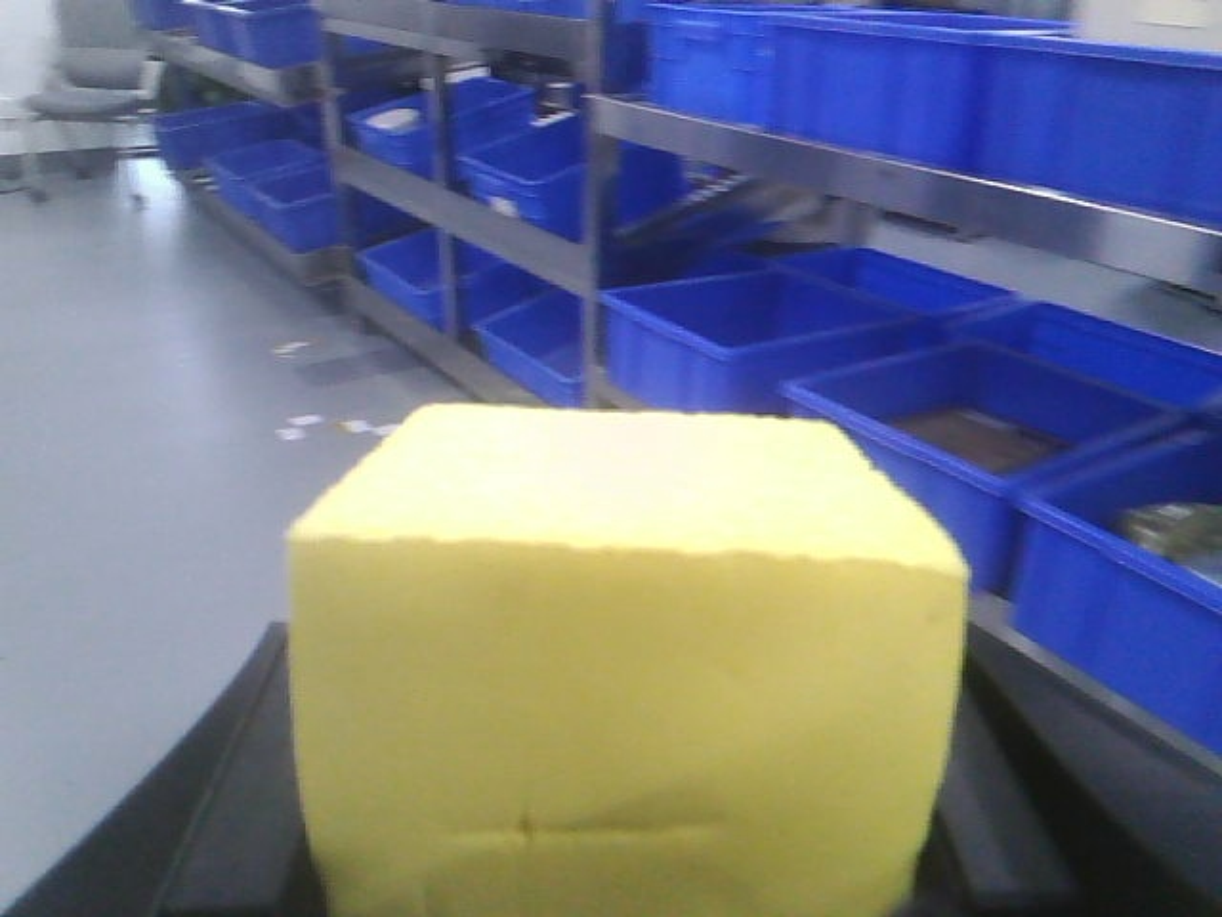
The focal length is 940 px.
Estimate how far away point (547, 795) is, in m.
0.08
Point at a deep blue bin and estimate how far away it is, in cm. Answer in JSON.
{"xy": [715, 316], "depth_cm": 181.2}
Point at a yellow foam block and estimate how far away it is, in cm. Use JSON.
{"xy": [625, 663], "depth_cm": 7.7}
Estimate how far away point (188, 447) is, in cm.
221.0
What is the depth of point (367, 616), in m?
0.08
